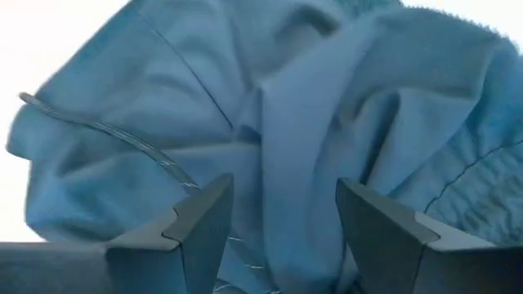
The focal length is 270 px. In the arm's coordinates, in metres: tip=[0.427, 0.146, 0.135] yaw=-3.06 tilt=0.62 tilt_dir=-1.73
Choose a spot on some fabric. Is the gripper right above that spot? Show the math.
Fabric: pixel (286, 94)
Spot straight below the gripper: (258, 199)
Error right in the picture: about 0.013 m
Error up in the picture: about 0.066 m
Picture right, in the arm's axes = (cos(yaw), sin(yaw)) = (cos(-3.06), sin(-3.06)) = (-0.997, -0.082)
Picture up, in the arm's axes = (-sin(yaw), cos(yaw)) = (0.082, -0.997)
Move = error right * picture right + error up * picture up = 0.013 * (-0.997, -0.082) + 0.066 * (0.082, -0.997) = (-0.008, -0.067) m
New position = tip + move = (0.427, 0.146) + (-0.008, -0.067) = (0.419, 0.079) m
Length of the move = sqrt((-0.008)^2 + (-0.067)^2) = 0.067 m
Lined up (within 0.02 m)? 0.067 >= 0.02, so no
